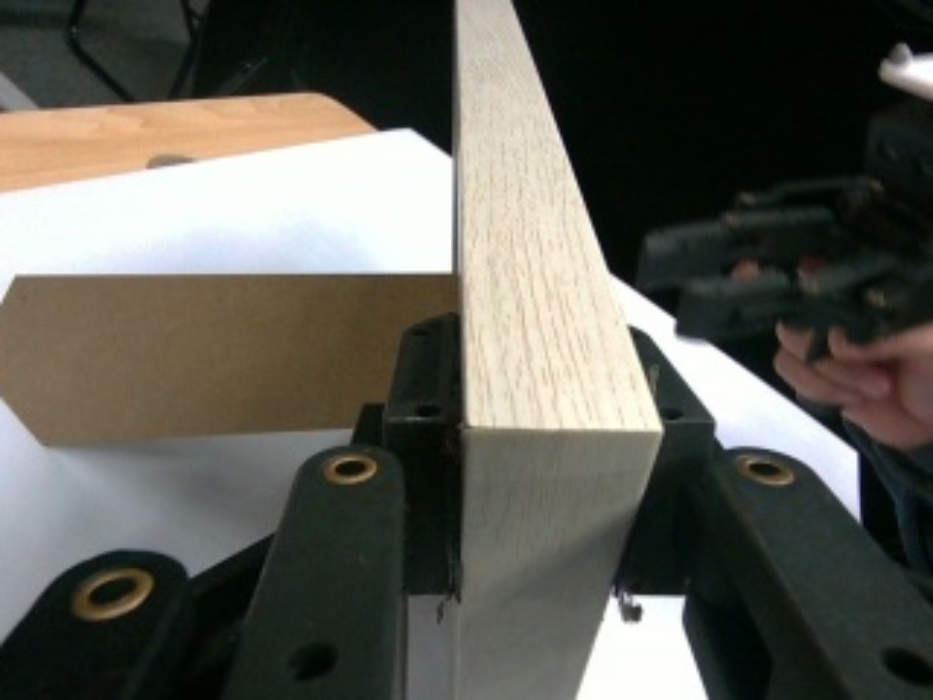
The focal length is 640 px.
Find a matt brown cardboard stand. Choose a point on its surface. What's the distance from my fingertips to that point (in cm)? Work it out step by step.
Where the fingertips would meet: at (514, 392), depth ≈ 11.4 cm
Matt brown cardboard stand: at (223, 357), depth ≈ 24.2 cm
Ahead = object depth - fingertip depth = 24.2 - 11.4 = 12.8 cm
Right of the fingertips ≈ -10.1 cm
Down from the fingertips ≈ -0.5 cm
Straight-line distance = √(ahead² + right² + down²) = √(12.8² + (-10.1)² + (-0.5)²) = 16.3 cm
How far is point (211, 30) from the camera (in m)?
1.45
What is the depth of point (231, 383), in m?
0.24
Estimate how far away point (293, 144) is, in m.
0.52
